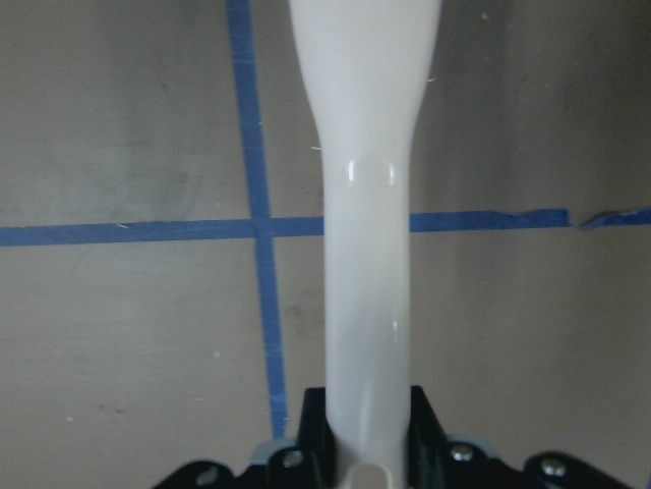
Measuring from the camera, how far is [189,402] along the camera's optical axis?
0.27 meters

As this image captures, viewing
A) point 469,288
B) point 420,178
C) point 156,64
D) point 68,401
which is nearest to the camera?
point 156,64

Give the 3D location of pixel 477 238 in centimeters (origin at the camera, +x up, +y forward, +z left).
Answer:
(0.4, 23.7, -7.6)

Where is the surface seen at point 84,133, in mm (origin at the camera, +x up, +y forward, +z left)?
(51, 216, 111)

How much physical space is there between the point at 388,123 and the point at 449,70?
103mm

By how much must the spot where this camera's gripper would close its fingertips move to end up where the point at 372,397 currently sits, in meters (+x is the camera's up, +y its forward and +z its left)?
(0.017, -0.033, 0.000)

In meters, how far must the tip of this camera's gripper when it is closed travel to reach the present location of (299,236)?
0.10

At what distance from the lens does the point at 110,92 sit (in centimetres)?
20.9

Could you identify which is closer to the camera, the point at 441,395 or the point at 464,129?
the point at 464,129

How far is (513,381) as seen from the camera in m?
0.27

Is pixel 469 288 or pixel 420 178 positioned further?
pixel 469 288

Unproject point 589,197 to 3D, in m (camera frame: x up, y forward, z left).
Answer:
(0.024, 0.230, -0.128)

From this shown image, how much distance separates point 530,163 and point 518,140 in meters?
0.01

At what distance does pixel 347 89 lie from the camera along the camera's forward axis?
0.399 feet

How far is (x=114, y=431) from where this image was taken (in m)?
0.28

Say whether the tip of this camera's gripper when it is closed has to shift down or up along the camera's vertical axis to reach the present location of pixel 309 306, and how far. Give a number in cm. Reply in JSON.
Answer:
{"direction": "up", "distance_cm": 2.6}

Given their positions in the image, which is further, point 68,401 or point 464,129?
point 68,401

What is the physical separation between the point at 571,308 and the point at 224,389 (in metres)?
0.20

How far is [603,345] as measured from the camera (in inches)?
10.32

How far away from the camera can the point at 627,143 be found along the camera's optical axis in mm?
220

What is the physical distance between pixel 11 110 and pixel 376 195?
7.25 inches

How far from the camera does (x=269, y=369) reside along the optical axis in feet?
0.87

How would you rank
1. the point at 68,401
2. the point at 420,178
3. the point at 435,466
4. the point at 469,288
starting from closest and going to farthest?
the point at 435,466, the point at 420,178, the point at 469,288, the point at 68,401

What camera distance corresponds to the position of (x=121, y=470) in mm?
291

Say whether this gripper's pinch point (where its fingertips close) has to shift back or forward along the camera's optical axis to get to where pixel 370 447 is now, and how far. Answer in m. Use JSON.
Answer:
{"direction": "back", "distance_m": 0.033}

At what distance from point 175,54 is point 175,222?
3.04 inches

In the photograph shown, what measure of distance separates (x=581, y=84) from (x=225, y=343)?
0.709 feet
